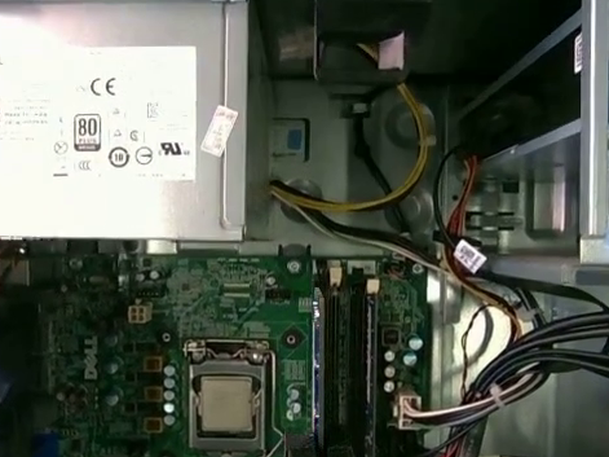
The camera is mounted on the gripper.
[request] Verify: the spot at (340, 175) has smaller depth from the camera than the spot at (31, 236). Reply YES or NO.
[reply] NO
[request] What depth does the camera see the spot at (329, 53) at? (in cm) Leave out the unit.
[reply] 16.8
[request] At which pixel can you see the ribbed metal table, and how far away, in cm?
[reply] not visible
